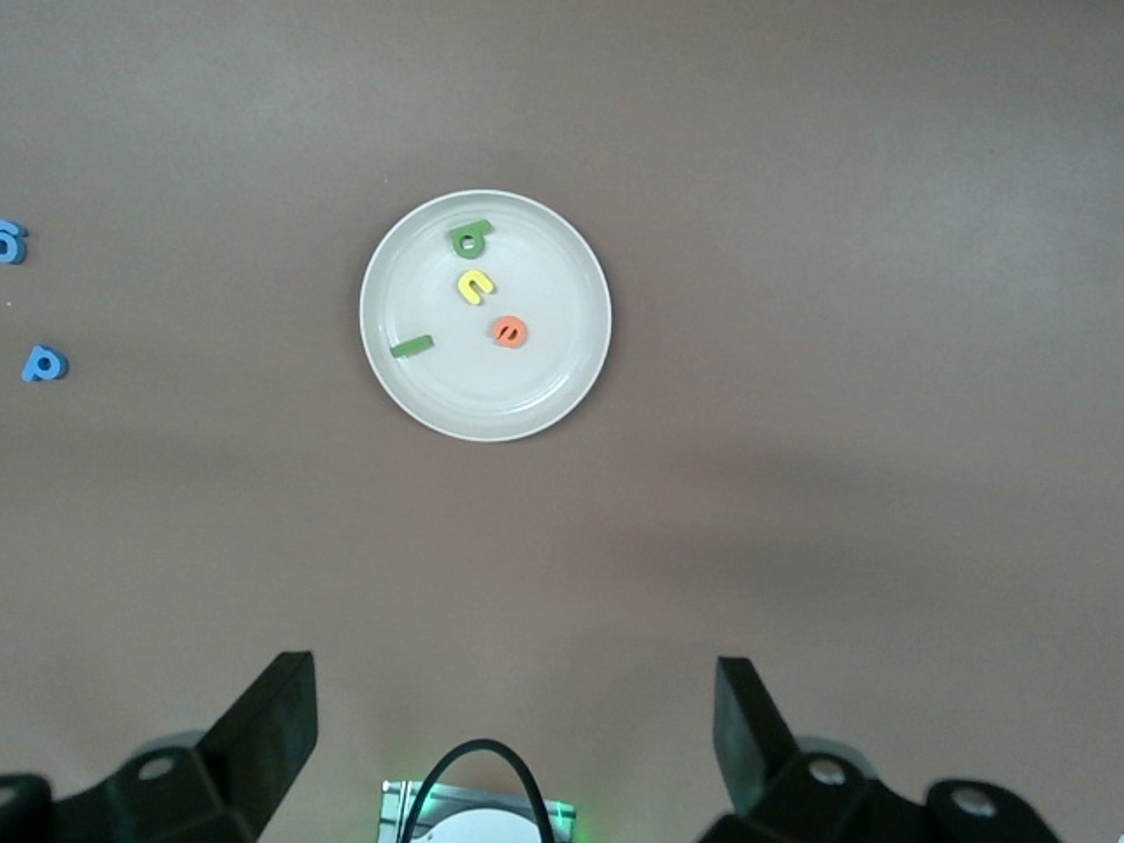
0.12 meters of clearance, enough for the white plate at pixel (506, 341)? no
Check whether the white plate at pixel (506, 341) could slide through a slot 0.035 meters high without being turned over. yes
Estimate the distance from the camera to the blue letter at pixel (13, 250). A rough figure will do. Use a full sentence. The camera's distance to the blue letter at pixel (13, 250) comes out to 0.53 meters.
